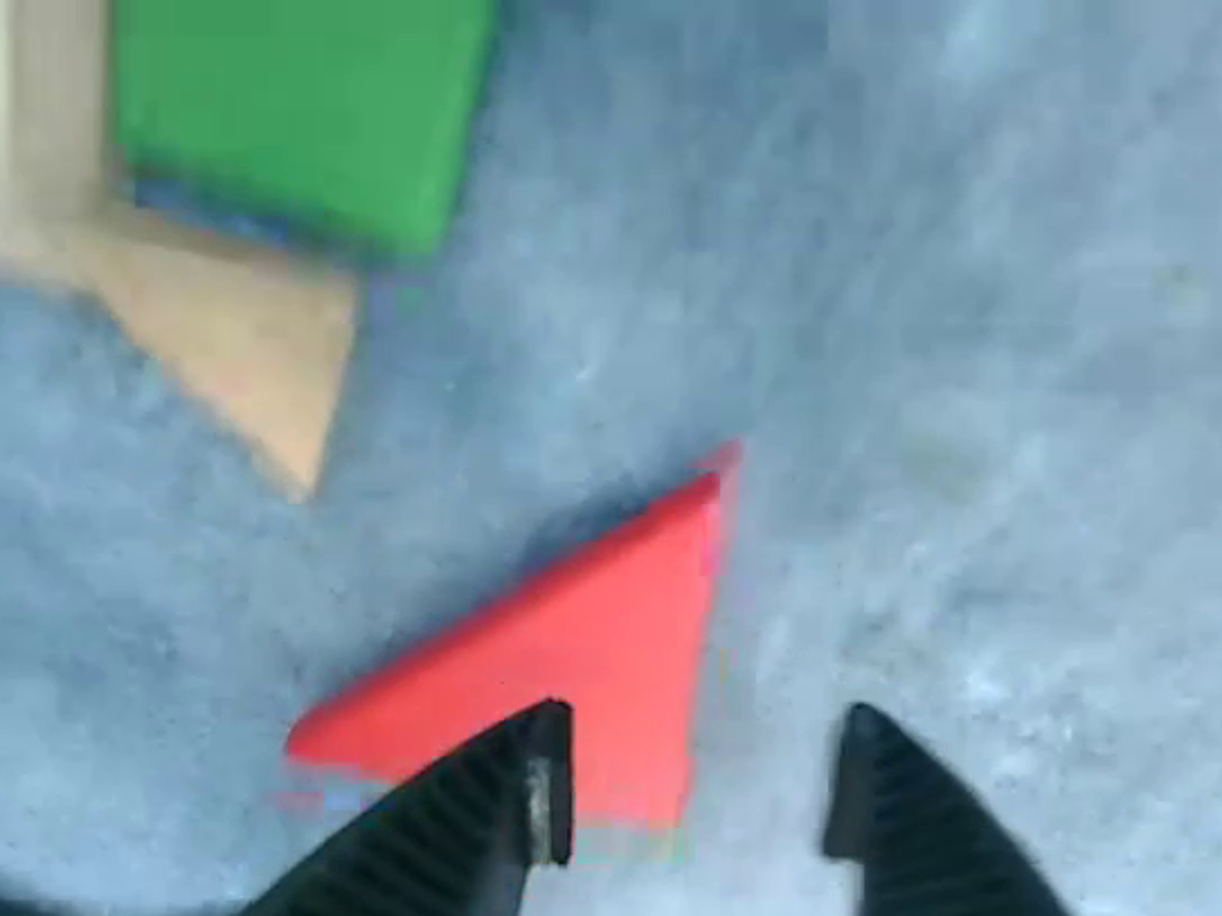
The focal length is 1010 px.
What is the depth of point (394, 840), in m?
0.100
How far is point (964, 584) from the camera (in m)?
0.137
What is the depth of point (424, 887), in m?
0.094
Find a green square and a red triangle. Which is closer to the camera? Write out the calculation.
Green square: at (309, 111), depth ≈ 10.6 cm
Red triangle: at (599, 635), depth ≈ 15.0 cm
Comparison: 10.6 < 15.0
Answer: green square
